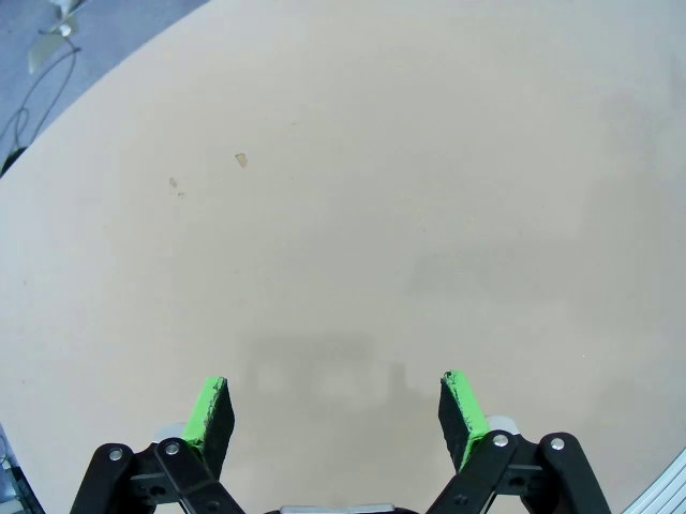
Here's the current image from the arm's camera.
Is it the spot at (269, 263) or the spot at (32, 92) that's farther from the camera? spot at (32, 92)
I need the actual distance from the spot at (662, 412) to the spot at (226, 69), not the on-screen one. Give it in m. 0.464
In this picture, how far from the camera is the spot at (183, 139) in m? 0.286
please estimate depth for the spot at (475, 157)
Give it in m. 0.262
